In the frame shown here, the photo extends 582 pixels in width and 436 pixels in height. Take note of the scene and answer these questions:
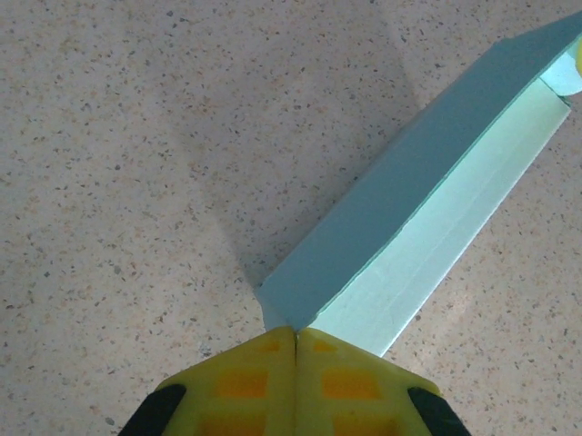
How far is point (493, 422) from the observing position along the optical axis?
0.231m

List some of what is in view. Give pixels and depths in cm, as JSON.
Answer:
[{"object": "box", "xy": [401, 219], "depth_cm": 11.4}]

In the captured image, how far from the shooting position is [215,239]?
0.221 m

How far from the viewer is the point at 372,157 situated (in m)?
0.243

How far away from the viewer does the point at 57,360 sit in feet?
0.658

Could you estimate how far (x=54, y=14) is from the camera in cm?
22.5

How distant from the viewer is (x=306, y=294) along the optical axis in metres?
0.111

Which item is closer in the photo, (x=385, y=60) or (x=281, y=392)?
(x=281, y=392)

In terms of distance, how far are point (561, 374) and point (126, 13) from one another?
1.258 ft

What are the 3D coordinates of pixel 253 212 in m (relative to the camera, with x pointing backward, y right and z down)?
(-0.227, -0.024, -0.003)

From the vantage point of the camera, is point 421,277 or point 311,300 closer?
point 311,300

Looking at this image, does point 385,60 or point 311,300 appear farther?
point 385,60

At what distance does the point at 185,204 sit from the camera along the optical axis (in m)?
0.221

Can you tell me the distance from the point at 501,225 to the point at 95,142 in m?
0.279

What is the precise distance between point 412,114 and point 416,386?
0.225 meters

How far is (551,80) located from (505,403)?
0.206 meters

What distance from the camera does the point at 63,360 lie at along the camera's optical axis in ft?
0.659

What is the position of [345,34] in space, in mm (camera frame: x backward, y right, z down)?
(-252, 39, -132)
